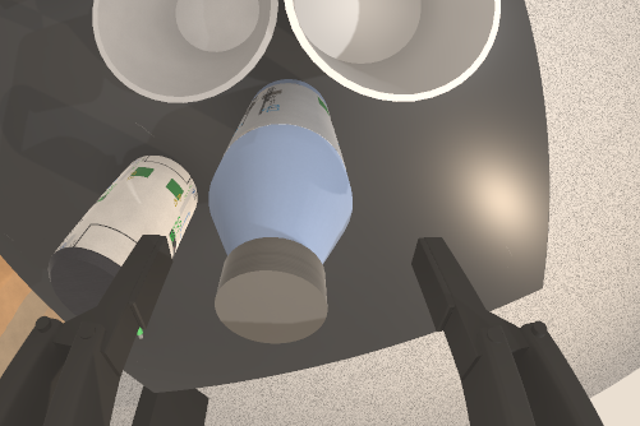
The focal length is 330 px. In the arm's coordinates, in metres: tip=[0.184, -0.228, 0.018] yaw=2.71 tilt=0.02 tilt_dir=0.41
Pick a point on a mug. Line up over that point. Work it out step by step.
Mug: pixel (392, 3)
Going straight down, the gripper lands at: (294, 186)
Error right in the image: about 0.060 m
Error up in the image: about 0.084 m
Image right, in the arm's axes = (cos(yaw), sin(yaw)) = (cos(2.71), sin(2.71)) = (-0.908, 0.418)
Image up, in the arm's axes = (-sin(yaw), cos(yaw)) = (-0.418, -0.908)
Move = error right * image right + error up * image up = 0.060 * (-0.908, 0.418) + 0.084 * (-0.418, -0.908) = (-0.090, -0.051) m
New position = tip + move = (0.184, -0.228) + (-0.090, -0.051) = (0.094, -0.279) m
Distance to move = sqrt((-0.090)^2 + (-0.051)^2) = 0.103 m
Lined up before the move (within 0.02 m)? 0.103 >= 0.02, so no
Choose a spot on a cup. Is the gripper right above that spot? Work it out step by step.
Cup: pixel (185, 10)
Going straight down, the gripper lands at: (294, 186)
Error right in the image: about -0.071 m
Error up in the image: about 0.078 m
Image right, in the arm's axes = (cos(yaw), sin(yaw)) = (cos(2.71), sin(2.71)) = (-0.908, 0.418)
Image up, in the arm's axes = (-sin(yaw), cos(yaw)) = (-0.418, -0.908)
Move = error right * image right + error up * image up = -0.071 * (-0.908, 0.418) + 0.078 * (-0.418, -0.908) = (0.032, -0.101) m
New position = tip + move = (0.184, -0.228) + (0.032, -0.101) = (0.216, -0.329) m
Distance to move = sqrt(0.032^2 + (-0.101)^2) = 0.106 m
Lined up (within 0.02 m)? 0.106 >= 0.02, so no
